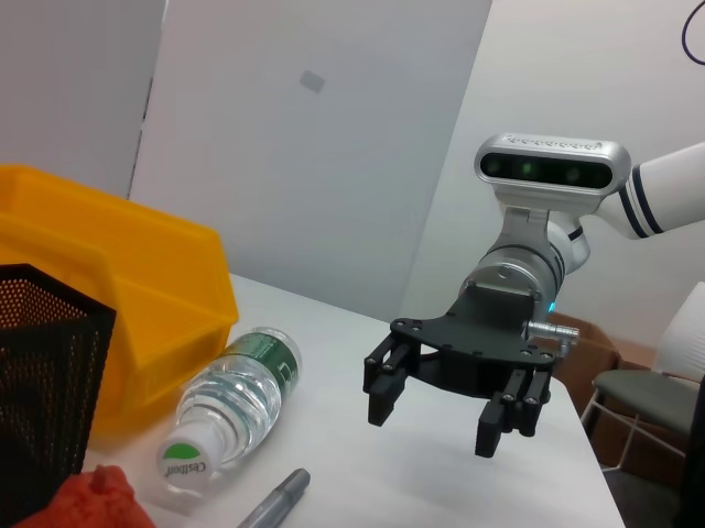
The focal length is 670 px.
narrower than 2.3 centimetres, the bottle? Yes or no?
No

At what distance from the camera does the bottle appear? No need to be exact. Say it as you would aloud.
Forty centimetres

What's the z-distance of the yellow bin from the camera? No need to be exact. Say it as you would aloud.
Fifty-two centimetres

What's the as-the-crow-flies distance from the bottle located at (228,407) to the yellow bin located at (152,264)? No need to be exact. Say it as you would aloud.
Sixteen centimetres

